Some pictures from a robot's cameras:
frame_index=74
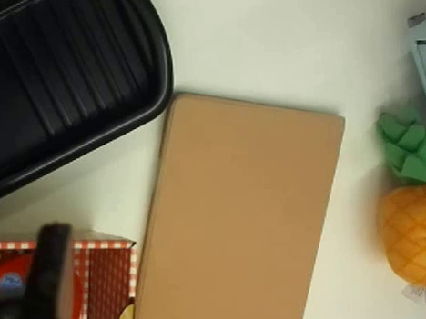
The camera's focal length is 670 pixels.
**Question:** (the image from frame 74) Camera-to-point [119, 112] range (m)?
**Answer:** The picture puts point [119, 112] at a depth of 0.594 m.

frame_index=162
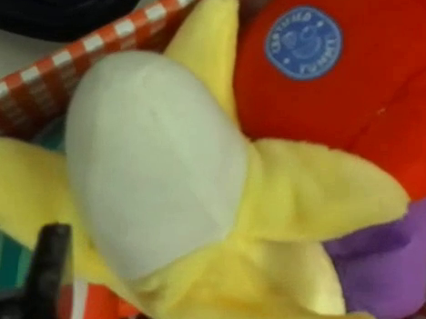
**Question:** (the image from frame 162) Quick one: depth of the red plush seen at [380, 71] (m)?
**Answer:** The red plush seen at [380, 71] lies at roughly 0.185 m from the camera.

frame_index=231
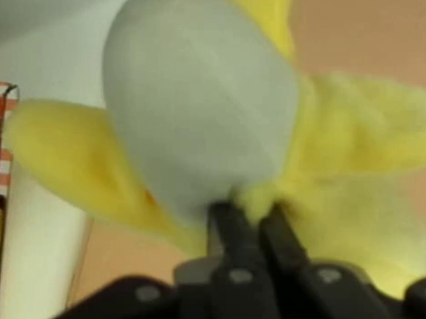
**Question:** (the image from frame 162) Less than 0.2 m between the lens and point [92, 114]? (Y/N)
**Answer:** Y.

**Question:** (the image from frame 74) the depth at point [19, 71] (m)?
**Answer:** The camera's distance to point [19, 71] comes out to 0.572 m.

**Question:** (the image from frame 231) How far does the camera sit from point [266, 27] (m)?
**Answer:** Point [266, 27] has a depth from the camera of 0.173 m.

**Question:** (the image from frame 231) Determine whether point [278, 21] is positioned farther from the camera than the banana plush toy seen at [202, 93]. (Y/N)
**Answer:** Y.

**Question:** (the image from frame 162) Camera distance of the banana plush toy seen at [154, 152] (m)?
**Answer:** The picture puts the banana plush toy seen at [154, 152] at a depth of 0.155 m.

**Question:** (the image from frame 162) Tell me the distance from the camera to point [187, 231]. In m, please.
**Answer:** Measured from the camera, point [187, 231] is 0.162 m away.

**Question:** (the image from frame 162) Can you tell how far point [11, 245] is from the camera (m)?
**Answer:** The range from the camera to point [11, 245] is 0.202 m.

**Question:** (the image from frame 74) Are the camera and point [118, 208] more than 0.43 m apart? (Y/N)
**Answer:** Y.

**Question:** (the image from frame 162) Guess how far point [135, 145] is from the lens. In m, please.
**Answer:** The distance from the camera to point [135, 145] is 0.154 m.

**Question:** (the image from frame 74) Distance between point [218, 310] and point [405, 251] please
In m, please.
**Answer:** Between point [218, 310] and point [405, 251], the distance is 0.184 m.

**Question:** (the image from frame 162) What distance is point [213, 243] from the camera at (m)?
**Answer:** The distance between the lens and point [213, 243] is 0.166 m.

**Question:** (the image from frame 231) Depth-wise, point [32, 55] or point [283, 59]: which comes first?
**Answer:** Of point [283, 59] and point [32, 55], the one nearer the lens is point [283, 59].

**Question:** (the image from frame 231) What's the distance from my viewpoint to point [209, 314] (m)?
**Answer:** The depth of point [209, 314] is 0.116 m.

